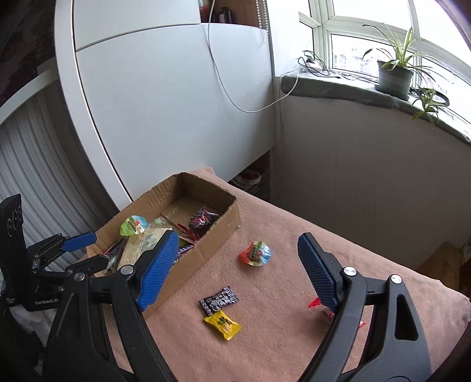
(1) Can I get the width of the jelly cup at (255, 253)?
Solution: It's about 42mm across.
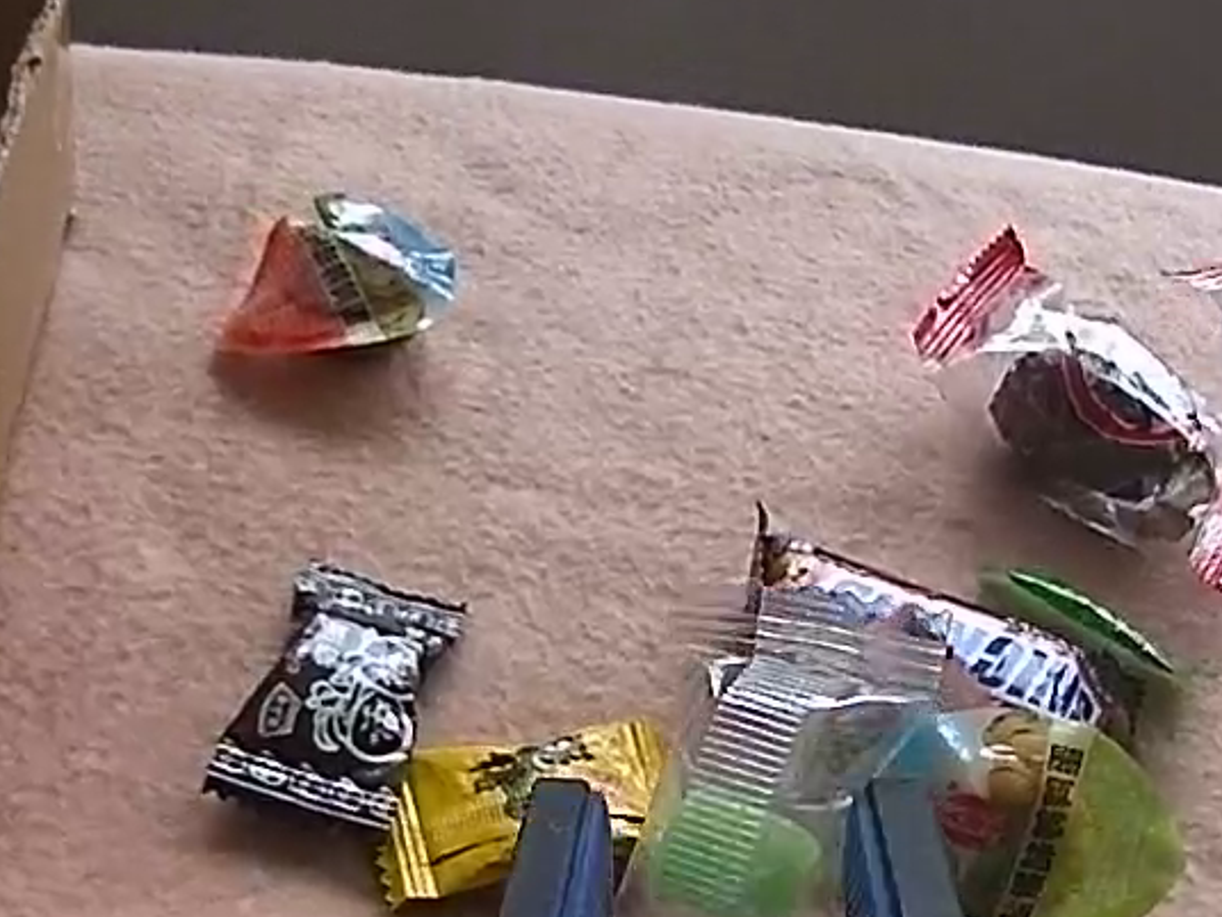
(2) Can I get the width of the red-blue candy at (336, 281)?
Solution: It's about 42mm across.
